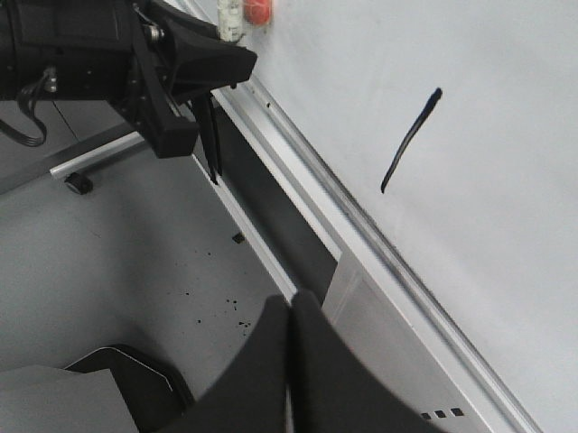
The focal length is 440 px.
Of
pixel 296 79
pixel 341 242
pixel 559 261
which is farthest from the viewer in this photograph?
pixel 341 242

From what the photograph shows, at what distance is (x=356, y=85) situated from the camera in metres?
0.235

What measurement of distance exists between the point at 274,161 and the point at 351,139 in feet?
0.573

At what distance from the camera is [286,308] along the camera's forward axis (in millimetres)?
102

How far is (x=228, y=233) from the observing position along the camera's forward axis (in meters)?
1.230

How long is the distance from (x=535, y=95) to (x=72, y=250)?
4.064 ft

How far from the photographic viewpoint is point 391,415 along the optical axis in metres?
0.063

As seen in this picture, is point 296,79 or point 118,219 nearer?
point 296,79

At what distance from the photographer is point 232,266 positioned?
46.59 inches

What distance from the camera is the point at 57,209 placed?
1.239m

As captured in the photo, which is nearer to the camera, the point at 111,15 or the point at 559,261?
the point at 559,261

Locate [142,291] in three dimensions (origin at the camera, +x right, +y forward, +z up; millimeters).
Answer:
(-384, 1134, -216)

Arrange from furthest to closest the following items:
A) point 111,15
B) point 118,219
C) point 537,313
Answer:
1. point 118,219
2. point 111,15
3. point 537,313

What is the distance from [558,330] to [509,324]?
0.094 feet

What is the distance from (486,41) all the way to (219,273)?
107.6 cm

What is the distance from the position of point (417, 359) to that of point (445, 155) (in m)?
0.213

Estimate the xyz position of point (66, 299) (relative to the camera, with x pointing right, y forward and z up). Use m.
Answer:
(-0.562, 1.108, -0.231)

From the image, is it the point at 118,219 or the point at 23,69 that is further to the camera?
the point at 118,219

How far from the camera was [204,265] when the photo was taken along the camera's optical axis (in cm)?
118.1

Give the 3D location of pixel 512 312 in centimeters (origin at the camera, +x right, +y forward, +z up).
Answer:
(10.5, 21.2, -5.0)

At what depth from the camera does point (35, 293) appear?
3.653ft

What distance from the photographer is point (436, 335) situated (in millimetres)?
302

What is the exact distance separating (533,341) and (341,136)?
150mm
